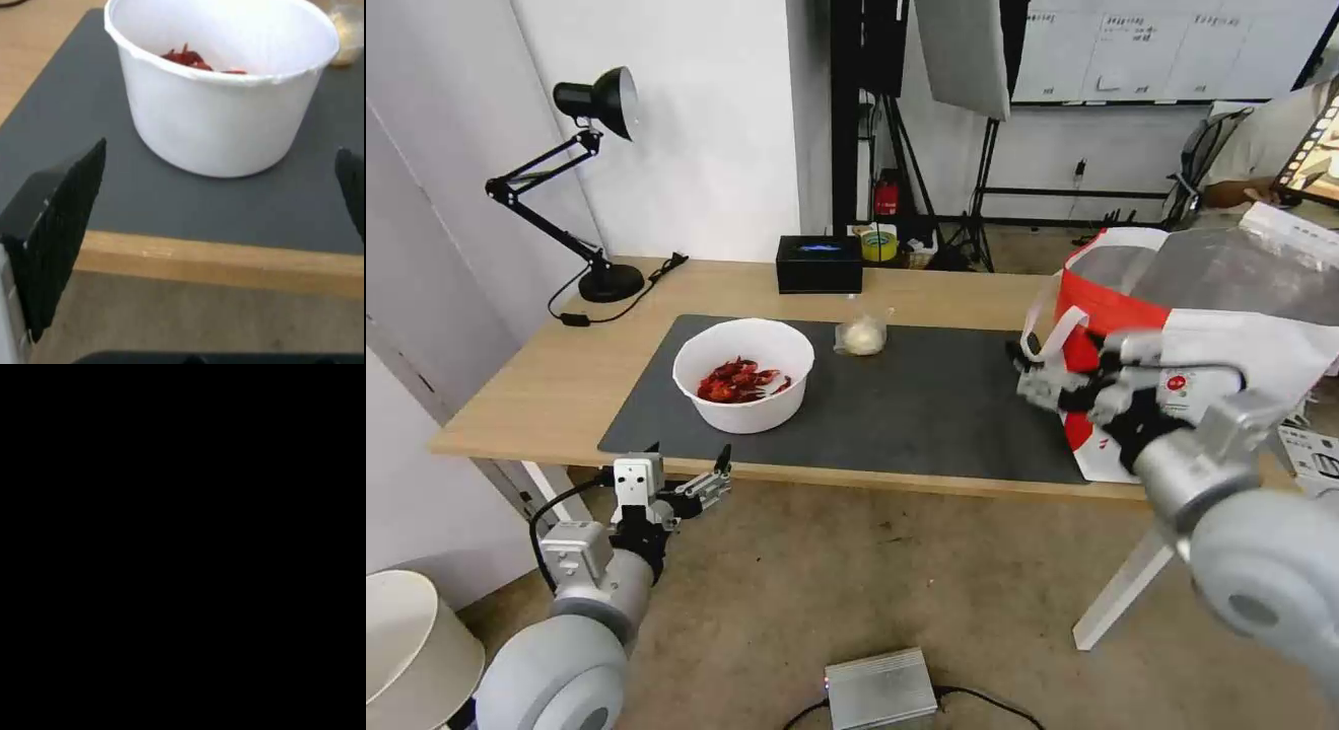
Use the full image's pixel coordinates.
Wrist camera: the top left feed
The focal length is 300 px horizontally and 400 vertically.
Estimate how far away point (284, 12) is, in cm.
36.0
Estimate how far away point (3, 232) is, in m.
0.076
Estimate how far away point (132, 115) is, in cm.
30.7
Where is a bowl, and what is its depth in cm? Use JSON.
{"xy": [222, 96], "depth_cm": 22.5}
